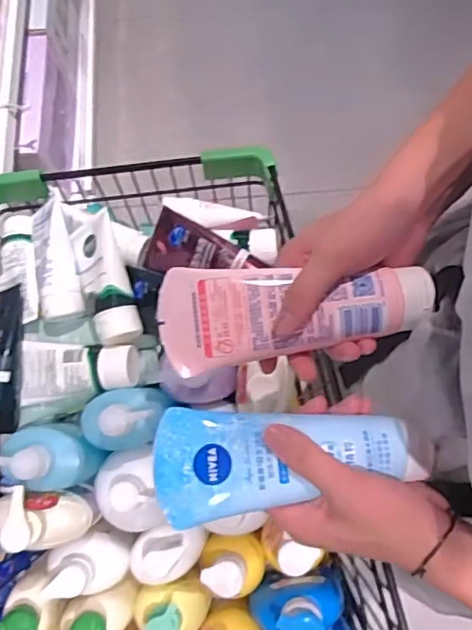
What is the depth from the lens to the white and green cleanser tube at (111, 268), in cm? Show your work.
Edge pixels: (83, 211), (122, 344)
Actual size across the line of sight ≈ 15.8 cm
Size in pixels = √((122 - 83)² + (344 - 211)²) = 139 px
Focal length ≈ 580 px
Depth = focal length · actual size / size in pixels = 580 · 15.8 / 139 = 65.9 cm
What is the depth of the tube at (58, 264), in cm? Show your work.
Edge pixels: (49, 197), (69, 317)
Actual size across the line of sight ≈ 14.1 cm
Size in pixels = √((69 - 49)² + (317 - 197)²) = 122 px
Depth = focal length · actual size / size in pixels = 580 · 14.1 / 122 = 67.0 cm
